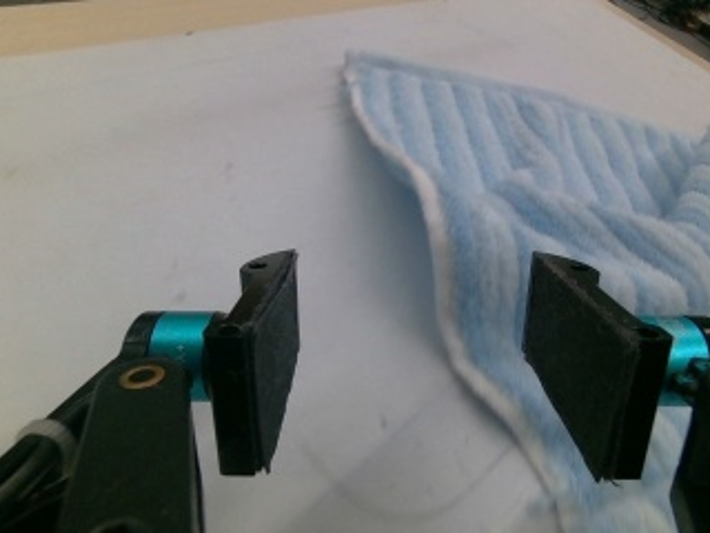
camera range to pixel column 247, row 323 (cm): 7.3
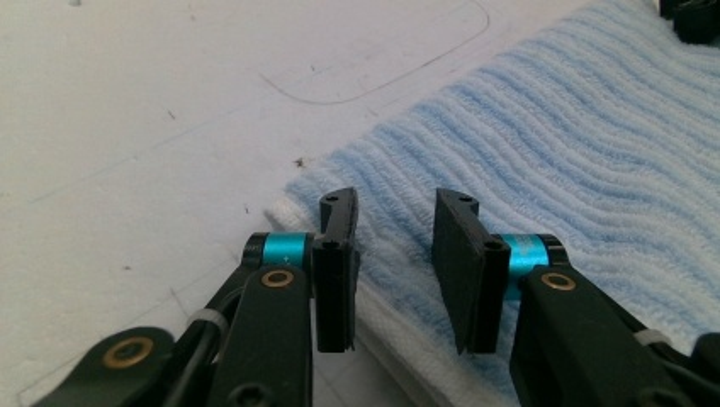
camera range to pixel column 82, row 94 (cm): 15.0
